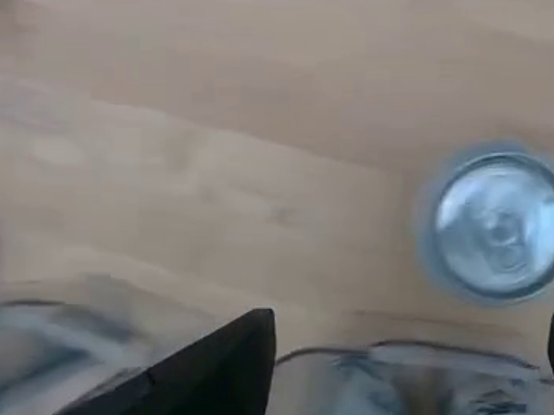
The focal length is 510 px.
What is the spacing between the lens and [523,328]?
11.15 inches

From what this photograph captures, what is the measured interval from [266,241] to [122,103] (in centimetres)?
12.4

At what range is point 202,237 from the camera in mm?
333

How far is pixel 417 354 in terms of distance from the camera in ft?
0.985

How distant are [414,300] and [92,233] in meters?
0.210

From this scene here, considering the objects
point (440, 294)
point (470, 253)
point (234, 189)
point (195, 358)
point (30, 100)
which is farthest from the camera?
point (30, 100)

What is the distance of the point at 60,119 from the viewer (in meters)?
0.353

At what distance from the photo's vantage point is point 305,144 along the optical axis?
31.3cm

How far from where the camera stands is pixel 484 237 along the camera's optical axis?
0.172 meters

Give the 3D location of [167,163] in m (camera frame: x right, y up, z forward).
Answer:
(-0.066, 0.027, 0.336)

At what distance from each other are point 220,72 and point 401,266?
0.162 metres

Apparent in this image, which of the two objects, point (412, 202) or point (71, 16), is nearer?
point (412, 202)

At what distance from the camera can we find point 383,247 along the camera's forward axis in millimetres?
303

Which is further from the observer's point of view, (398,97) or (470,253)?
(398,97)

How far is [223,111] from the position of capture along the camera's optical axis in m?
0.325

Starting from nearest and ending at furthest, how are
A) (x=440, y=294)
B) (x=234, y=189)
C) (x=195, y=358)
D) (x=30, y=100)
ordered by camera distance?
(x=195, y=358), (x=440, y=294), (x=234, y=189), (x=30, y=100)

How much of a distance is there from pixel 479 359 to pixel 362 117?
165mm

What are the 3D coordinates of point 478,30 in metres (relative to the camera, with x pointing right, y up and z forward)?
(0.117, 0.103, 0.284)

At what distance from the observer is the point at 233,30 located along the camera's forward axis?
321 mm

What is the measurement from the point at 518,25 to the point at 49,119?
29.5cm

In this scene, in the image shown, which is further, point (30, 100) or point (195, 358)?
point (30, 100)

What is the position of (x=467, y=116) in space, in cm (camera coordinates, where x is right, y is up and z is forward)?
(11.2, 5.4, 28.7)

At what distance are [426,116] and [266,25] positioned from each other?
0.111m
